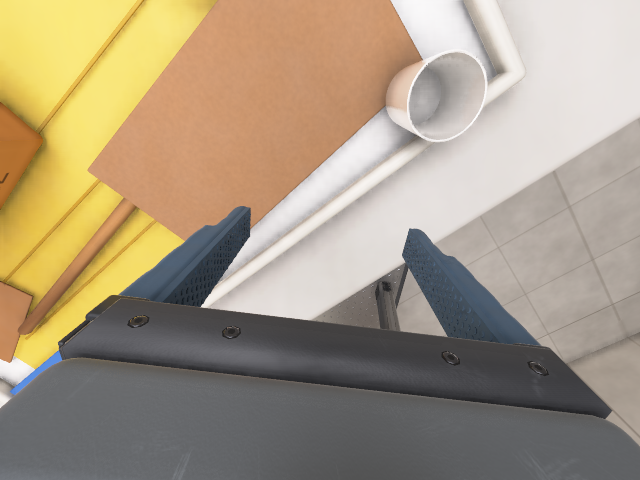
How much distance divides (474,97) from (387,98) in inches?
3.36

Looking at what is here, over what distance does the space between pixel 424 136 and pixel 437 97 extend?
8.6cm

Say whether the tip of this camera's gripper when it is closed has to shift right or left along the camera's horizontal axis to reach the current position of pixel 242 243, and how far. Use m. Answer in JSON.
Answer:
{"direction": "left", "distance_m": 0.061}

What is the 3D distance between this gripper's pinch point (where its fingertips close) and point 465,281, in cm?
10.3

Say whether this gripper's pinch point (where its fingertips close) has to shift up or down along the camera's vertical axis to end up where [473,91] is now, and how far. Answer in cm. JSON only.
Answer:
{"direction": "up", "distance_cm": 13.2}

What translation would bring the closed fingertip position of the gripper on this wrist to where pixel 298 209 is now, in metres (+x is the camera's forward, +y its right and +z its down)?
(0.155, -0.036, -0.035)

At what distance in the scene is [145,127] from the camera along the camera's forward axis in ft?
0.959

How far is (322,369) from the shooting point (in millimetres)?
63

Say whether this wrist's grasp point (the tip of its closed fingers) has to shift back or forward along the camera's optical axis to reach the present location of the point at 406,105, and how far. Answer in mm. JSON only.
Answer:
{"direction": "forward", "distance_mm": 28}

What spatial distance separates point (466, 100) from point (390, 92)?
0.243 feet

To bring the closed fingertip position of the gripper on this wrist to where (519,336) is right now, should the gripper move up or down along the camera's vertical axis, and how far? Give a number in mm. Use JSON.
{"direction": "down", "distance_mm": 42}

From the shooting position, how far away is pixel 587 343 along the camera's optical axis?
1.365 meters

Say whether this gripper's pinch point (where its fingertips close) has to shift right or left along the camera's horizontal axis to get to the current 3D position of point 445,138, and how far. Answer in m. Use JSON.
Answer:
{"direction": "right", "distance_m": 0.112}

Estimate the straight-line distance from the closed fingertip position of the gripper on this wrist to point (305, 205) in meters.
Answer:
0.160

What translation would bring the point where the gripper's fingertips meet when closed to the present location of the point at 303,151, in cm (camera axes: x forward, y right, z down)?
(11.3, -2.6, -10.0)

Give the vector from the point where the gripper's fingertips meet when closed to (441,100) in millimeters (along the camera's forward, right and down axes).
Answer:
(88, 128, -148)

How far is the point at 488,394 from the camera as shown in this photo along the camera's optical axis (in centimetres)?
6.3

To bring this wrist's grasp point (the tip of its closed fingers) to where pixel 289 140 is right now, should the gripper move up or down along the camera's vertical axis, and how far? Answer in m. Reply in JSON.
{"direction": "up", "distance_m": 0.110}

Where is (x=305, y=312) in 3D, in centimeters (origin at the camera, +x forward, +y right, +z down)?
(44.5, -2.4, 12.0)

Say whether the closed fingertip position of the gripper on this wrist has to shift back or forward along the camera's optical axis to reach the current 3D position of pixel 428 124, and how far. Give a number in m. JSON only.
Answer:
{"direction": "forward", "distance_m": 0.090}
